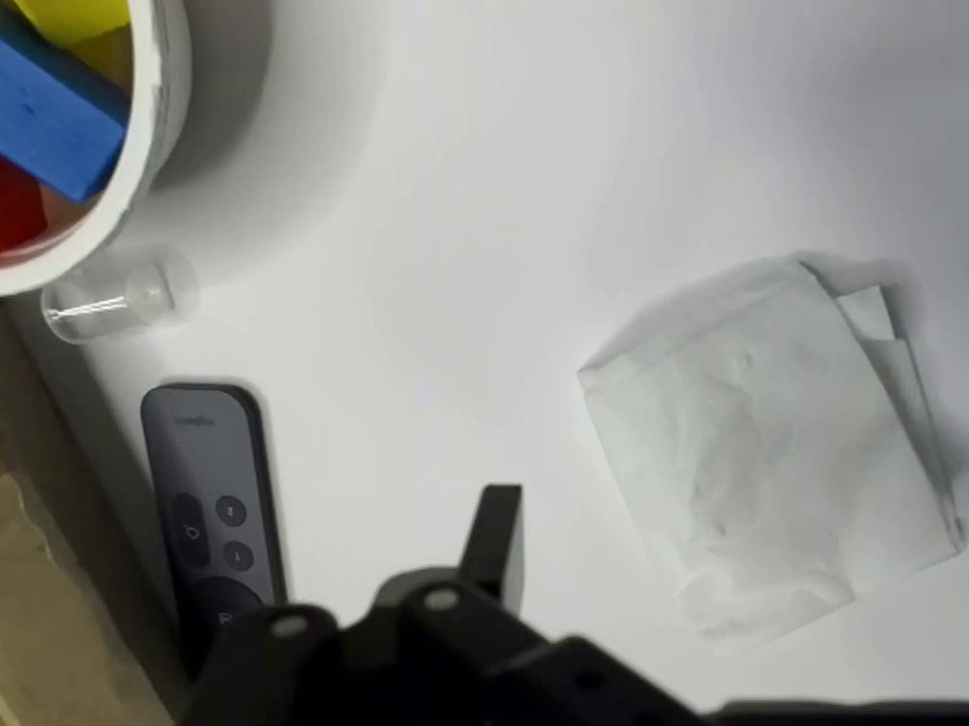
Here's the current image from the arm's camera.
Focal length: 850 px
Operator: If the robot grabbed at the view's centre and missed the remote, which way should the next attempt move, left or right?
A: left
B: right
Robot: A
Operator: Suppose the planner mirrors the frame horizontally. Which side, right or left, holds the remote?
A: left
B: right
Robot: B
